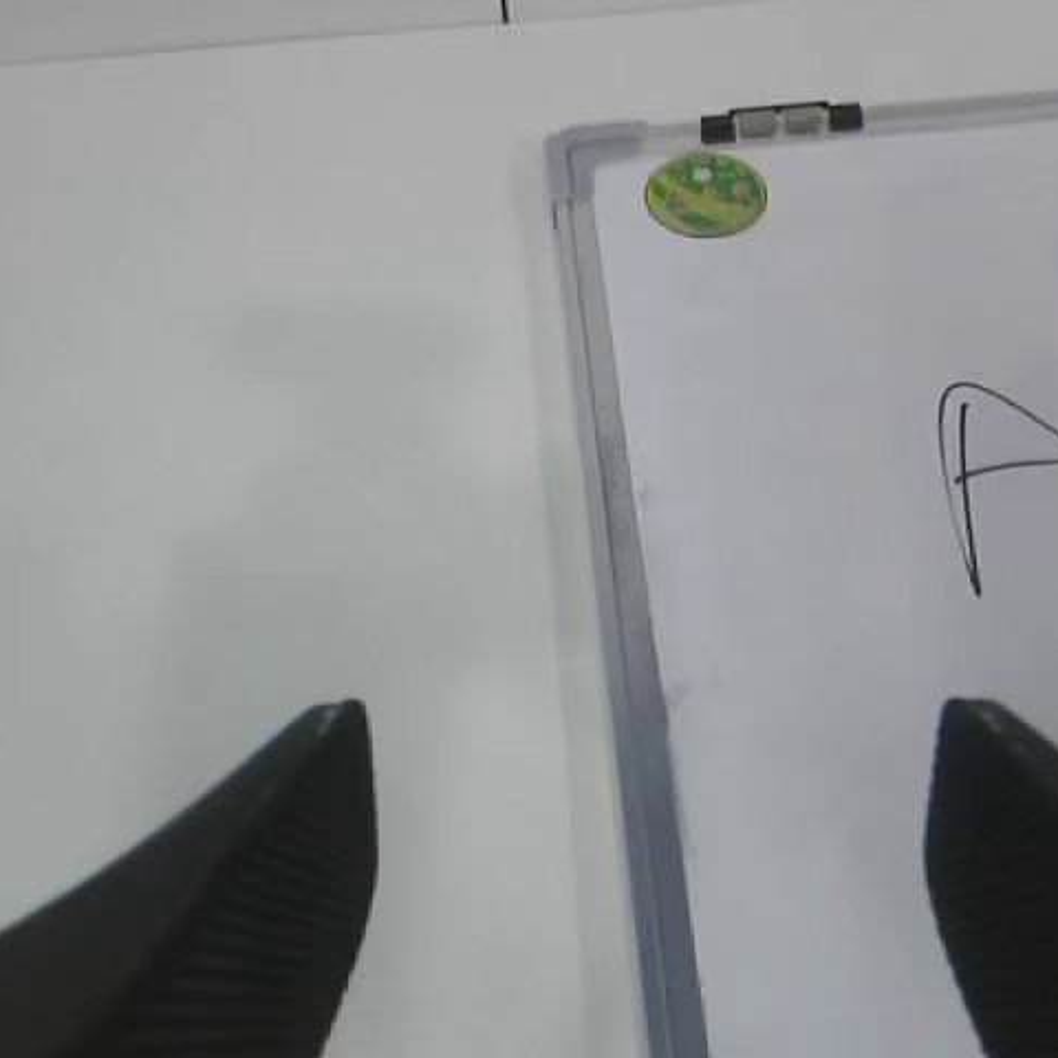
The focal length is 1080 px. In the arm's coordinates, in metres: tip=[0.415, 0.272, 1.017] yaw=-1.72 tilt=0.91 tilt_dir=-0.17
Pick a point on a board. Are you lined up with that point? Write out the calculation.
Board: at (975, 428)
Going straight down, the gripper lands at: (615, 1000)
Offset right in the picture ~ 0.130 m
Offset up in the picture ~ 0.192 m
Picture right, in the arm's axes = (cos(yaw), sin(yaw)) = (cos(-1.72), sin(-1.72)) = (-0.149, -0.989)
Picture up, in the arm's axes = (-sin(yaw), cos(yaw)) = (0.989, -0.149)
Move = offset right * picture right + offset up * picture up = 0.130 * (-0.149, -0.989) + 0.192 * (0.989, -0.149) = (0.171, -0.157) m
Goal = tip + move = (0.415, 0.272) + (0.171, -0.157) = (0.586, 0.115) m
Length of the move = sqrt(0.171**2 + (-0.157)**2) = 0.232 m
Lined up (within 0.02 m)? 0.232 >= 0.02, so no
